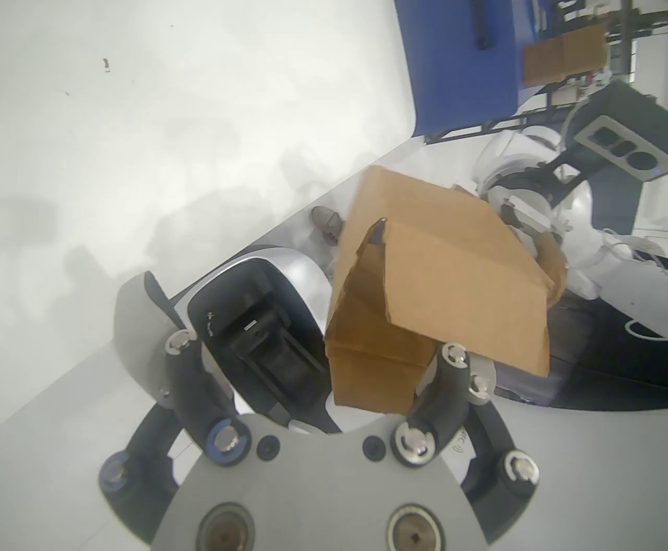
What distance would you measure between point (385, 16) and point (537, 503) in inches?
28.75

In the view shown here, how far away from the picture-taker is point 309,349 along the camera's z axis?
86.7 cm

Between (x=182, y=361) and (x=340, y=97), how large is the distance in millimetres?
444

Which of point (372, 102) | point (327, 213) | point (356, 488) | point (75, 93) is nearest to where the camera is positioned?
point (356, 488)

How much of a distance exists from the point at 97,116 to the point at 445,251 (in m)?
0.299

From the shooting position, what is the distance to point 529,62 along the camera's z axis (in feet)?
1.763

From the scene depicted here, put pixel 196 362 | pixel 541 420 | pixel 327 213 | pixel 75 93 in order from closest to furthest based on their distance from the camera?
pixel 196 362 → pixel 75 93 → pixel 541 420 → pixel 327 213

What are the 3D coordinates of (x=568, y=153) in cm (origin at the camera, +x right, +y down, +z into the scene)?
(20.5, -10.3, 19.4)

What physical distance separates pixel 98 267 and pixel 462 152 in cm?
283.0

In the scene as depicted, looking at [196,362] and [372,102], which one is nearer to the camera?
[196,362]

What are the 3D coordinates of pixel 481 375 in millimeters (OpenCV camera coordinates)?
(57, 36, 89)

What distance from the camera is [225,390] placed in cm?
7.5

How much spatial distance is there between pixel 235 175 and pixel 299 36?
8.58 inches

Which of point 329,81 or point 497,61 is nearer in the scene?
point 329,81

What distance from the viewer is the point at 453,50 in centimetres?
46.5

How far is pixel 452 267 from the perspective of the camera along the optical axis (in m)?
0.104

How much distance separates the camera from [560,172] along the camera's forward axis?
0.731ft

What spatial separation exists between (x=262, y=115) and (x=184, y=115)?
0.095 m

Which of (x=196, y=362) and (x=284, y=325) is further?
(x=284, y=325)

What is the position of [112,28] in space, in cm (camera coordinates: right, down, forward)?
(-18.9, -22.0, 19.5)

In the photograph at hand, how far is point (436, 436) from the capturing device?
0.063 metres

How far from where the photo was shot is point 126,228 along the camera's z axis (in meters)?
0.232

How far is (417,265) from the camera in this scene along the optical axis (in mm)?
102
